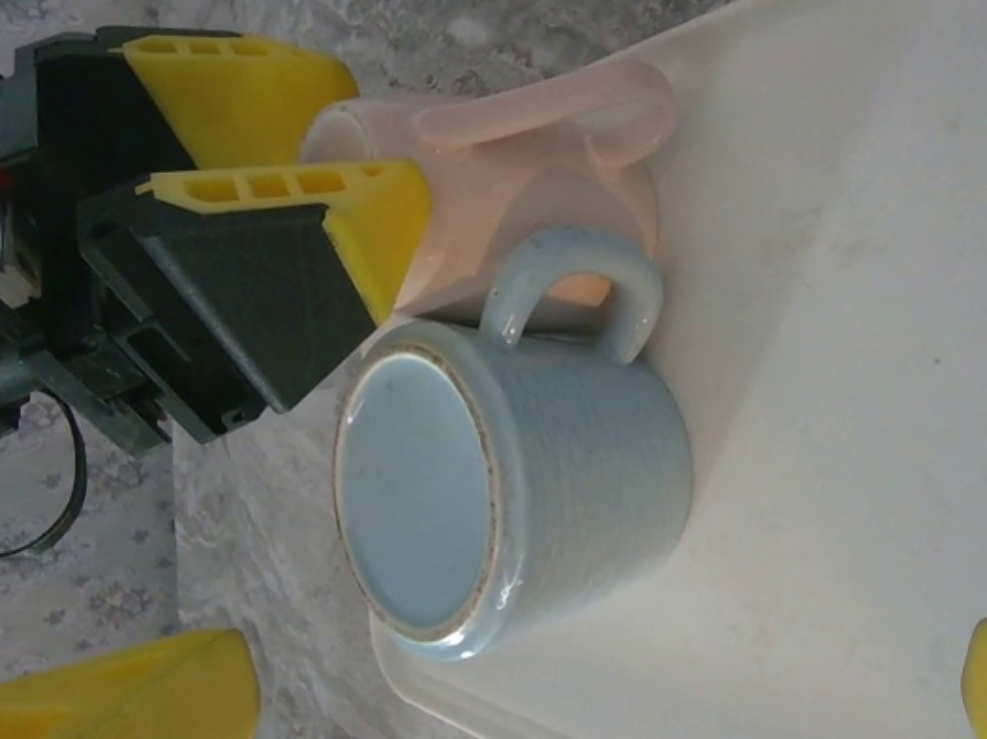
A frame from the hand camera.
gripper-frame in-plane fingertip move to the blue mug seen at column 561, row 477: left 0.5 in / down 1.5 in
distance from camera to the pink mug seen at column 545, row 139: 8.9 in
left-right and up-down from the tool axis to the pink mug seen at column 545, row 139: left 0.7 in / up 1.7 in
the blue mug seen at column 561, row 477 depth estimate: 8.1 in
